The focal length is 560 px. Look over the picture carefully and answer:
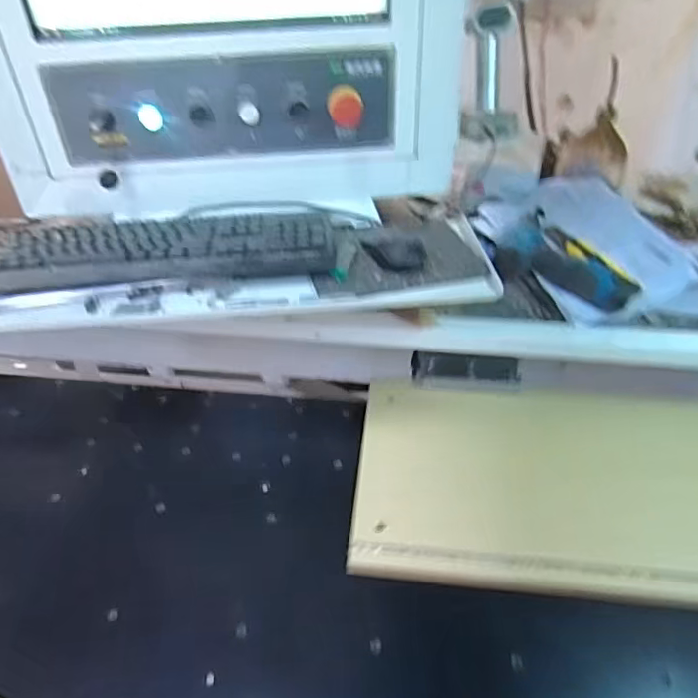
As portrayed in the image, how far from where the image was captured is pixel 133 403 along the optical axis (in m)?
0.860

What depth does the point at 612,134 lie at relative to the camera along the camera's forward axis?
0.941m

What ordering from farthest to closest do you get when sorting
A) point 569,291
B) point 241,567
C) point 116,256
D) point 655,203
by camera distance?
point 655,203 → point 569,291 → point 116,256 → point 241,567

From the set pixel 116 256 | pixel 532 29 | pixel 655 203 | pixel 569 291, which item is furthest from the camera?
pixel 532 29

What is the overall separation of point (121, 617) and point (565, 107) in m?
2.604

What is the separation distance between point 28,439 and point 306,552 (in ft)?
1.507

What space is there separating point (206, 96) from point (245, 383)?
0.674m

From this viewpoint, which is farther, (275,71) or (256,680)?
(275,71)

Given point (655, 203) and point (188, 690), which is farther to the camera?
point (655, 203)

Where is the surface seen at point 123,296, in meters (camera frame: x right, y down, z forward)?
(-0.275, -0.064, 0.683)

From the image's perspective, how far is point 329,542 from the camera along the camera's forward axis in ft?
2.100

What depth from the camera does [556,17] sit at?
2340mm

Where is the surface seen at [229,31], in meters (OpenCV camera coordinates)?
(-0.154, -0.409, 0.741)

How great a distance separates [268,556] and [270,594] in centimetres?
4.7

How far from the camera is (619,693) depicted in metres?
0.536

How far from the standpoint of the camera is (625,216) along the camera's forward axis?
888mm

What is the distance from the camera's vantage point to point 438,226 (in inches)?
32.35

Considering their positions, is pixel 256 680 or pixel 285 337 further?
pixel 285 337

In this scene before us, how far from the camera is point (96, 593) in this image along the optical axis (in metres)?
0.601

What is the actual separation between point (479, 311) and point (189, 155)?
466 millimetres

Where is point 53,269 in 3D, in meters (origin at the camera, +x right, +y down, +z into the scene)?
(-0.369, -0.098, 0.698)

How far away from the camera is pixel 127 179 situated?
79.8 cm

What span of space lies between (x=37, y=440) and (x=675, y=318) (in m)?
0.930
